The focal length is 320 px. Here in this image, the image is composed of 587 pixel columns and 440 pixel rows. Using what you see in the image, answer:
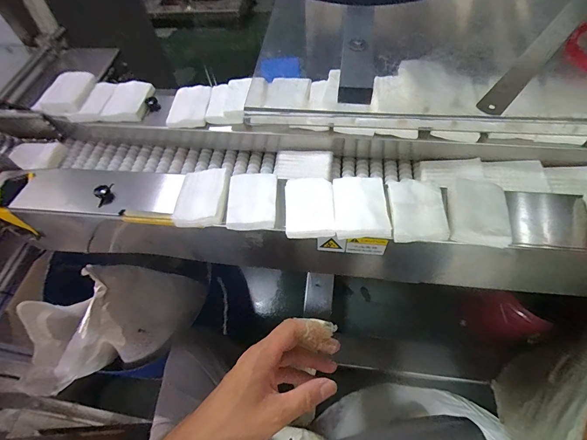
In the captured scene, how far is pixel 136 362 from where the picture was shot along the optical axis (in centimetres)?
80.6

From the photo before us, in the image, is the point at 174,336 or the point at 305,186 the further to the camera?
the point at 174,336

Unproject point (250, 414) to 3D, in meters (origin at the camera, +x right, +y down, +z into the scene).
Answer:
(-0.039, 0.177, 0.287)

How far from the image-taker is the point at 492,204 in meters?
0.445

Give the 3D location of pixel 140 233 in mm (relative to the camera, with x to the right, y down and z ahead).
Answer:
(-402, 35, 829)

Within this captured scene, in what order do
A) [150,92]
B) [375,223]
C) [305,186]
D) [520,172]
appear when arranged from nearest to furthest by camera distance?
[375,223] → [305,186] → [520,172] → [150,92]

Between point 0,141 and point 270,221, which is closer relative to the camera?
point 270,221

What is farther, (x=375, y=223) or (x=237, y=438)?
(x=375, y=223)

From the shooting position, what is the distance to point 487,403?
3.452 ft

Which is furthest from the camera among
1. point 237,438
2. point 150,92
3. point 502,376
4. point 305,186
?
point 502,376

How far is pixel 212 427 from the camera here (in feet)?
0.916

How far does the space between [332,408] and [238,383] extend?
1.002 metres

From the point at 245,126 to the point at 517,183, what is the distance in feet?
1.623

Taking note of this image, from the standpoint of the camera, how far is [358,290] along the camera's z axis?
1351mm

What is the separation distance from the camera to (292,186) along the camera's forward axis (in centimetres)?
48.5

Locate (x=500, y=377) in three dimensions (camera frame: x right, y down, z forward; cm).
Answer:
(64.5, 49.2, 98.3)

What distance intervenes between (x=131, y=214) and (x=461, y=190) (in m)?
0.495

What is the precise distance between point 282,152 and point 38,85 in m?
0.710

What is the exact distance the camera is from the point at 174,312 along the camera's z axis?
856mm

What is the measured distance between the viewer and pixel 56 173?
0.536m

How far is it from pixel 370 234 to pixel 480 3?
2.497 ft

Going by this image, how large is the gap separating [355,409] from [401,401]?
164 mm

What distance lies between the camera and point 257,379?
29.5cm
